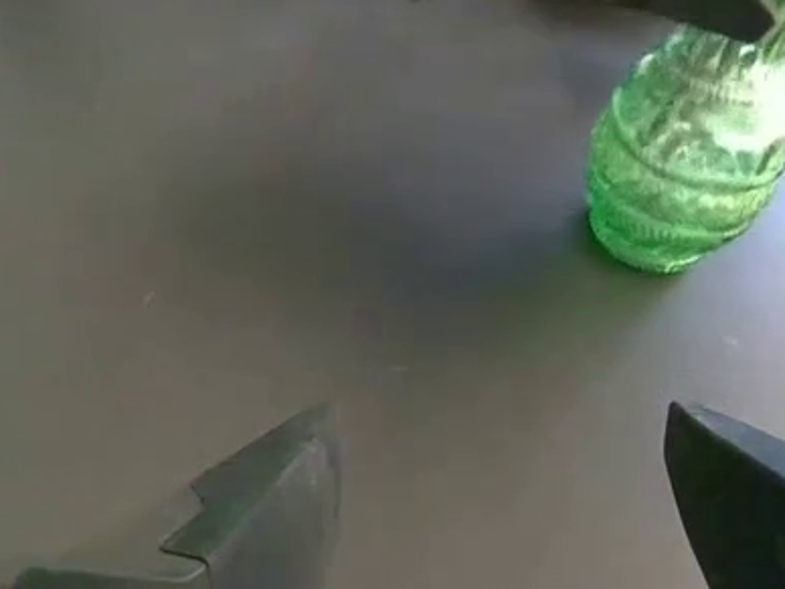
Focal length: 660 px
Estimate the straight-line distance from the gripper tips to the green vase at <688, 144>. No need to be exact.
16 centimetres.
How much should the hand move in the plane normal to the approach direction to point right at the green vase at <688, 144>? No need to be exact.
Right 7 centimetres, up 3 centimetres.
